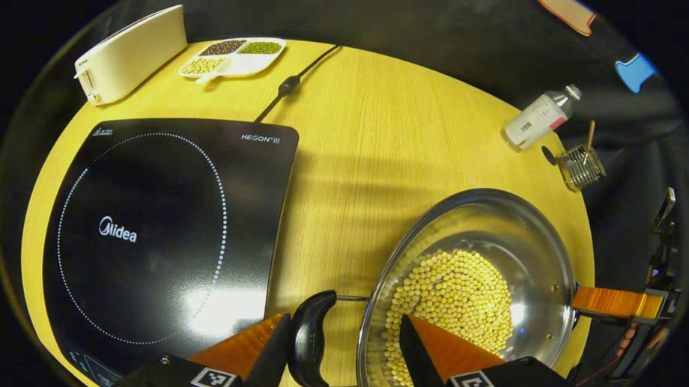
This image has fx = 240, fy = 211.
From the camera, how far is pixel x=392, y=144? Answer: About 11.1 inches.
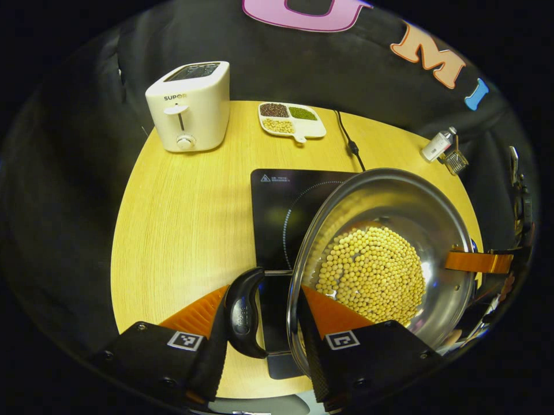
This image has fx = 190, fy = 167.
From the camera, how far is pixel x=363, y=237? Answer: About 8.2 inches.
